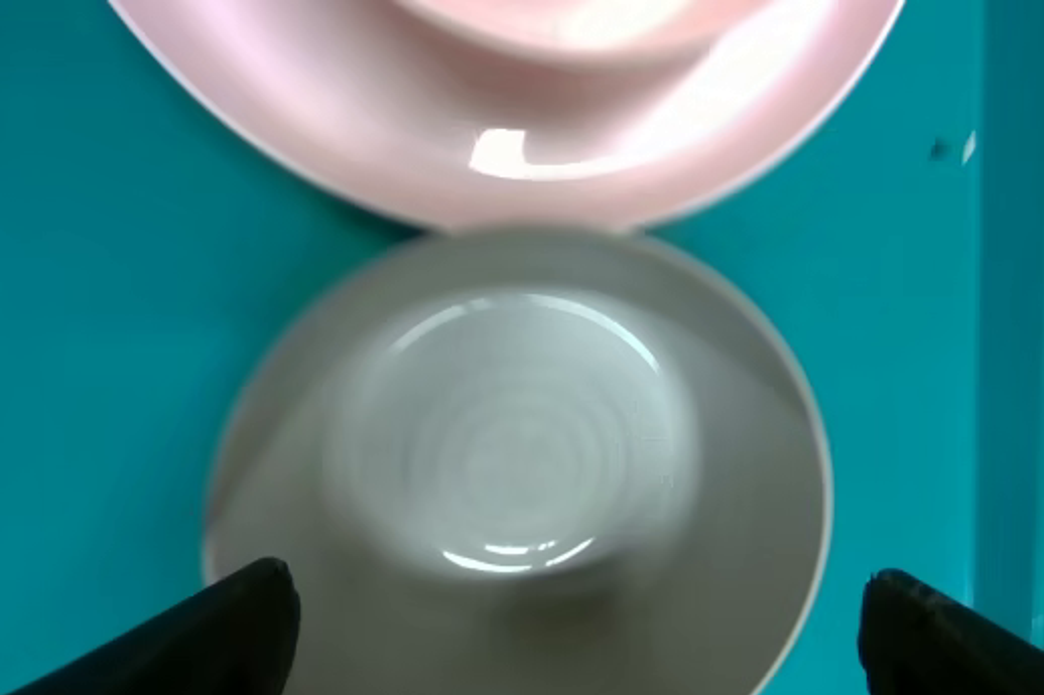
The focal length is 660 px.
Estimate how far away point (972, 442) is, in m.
0.197
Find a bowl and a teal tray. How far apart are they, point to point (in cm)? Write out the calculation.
Bowl: pixel (525, 466), depth ≈ 16.9 cm
Teal tray: pixel (140, 248), depth ≈ 14.7 cm
Offset across the image ≈ 10.0 cm
Depth offset = 16.9 - 14.7 = 2.2 cm
Distance = √(offset across the image² + depth offset²) = √(10.0² + 2.2²) = 10.2 cm
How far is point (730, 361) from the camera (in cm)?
14.5
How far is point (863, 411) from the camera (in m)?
0.188
